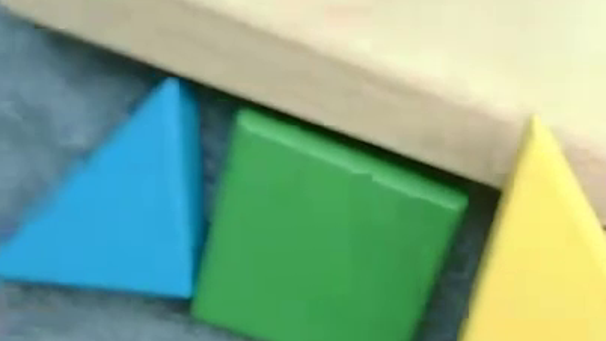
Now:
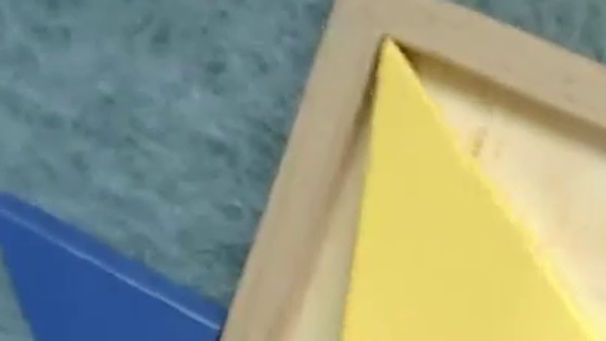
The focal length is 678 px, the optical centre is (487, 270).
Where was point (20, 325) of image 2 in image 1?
out of view
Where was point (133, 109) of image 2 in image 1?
out of view
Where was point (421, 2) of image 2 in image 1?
out of view
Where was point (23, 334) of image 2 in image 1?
out of view
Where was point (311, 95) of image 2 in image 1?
out of view
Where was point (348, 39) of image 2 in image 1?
out of view
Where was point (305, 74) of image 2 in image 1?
out of view
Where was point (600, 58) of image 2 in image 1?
out of view
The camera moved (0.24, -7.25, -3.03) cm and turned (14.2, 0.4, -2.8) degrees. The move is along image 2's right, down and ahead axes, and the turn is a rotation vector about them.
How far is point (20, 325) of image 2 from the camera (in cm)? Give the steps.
Same point in image 1: out of view, so can't triangulate
Depth by eye ≈ 13.1 cm
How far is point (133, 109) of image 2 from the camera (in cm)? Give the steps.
Same point in image 1: out of view, so can't triangulate
Depth by eye ≈ 12.5 cm
